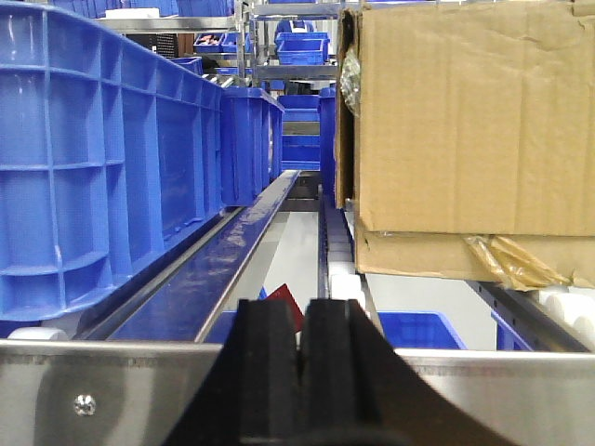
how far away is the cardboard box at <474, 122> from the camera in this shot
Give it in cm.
32.0cm
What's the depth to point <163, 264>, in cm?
37.7cm
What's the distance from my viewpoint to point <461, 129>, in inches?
12.7in
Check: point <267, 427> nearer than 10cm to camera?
yes
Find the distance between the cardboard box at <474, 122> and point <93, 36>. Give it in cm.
24.8cm
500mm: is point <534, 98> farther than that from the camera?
no
